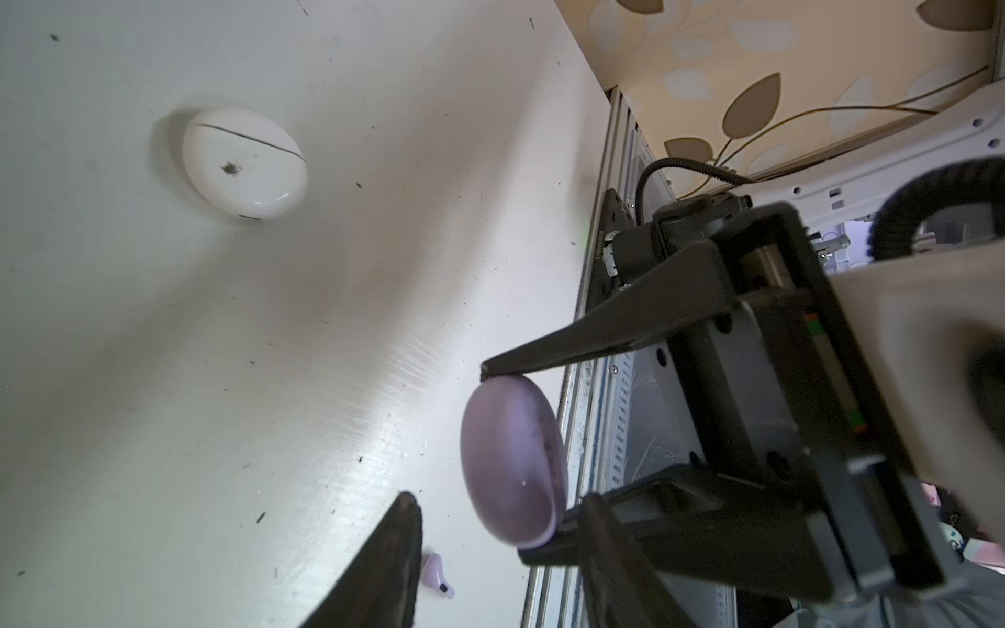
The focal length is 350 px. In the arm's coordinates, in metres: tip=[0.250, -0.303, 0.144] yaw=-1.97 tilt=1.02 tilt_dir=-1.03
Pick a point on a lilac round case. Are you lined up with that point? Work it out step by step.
Lilac round case: at (511, 437)
Where the gripper would land if lowered vertically: (497, 515)
Gap right in the image ≈ 0.003 m
Gap up in the image ≈ 0.019 m
Image right, in the arm's axes = (cos(yaw), sin(yaw)) = (cos(-1.97), sin(-1.97)) = (-0.389, -0.921)
Image up, in the arm's axes = (-sin(yaw), cos(yaw)) = (0.921, -0.389)
Move = gap right × image right + gap up × image up = 0.003 × (-0.389, -0.921) + 0.019 × (0.921, -0.389) = (0.016, -0.010) m
Goal = tip + move = (0.250, -0.303) + (0.016, -0.010) = (0.266, -0.313) m
Distance to move = √(0.016² + (-0.010)²) = 0.019 m
Lined up (within 0.02 m)? 0.019 < 0.02, so yes
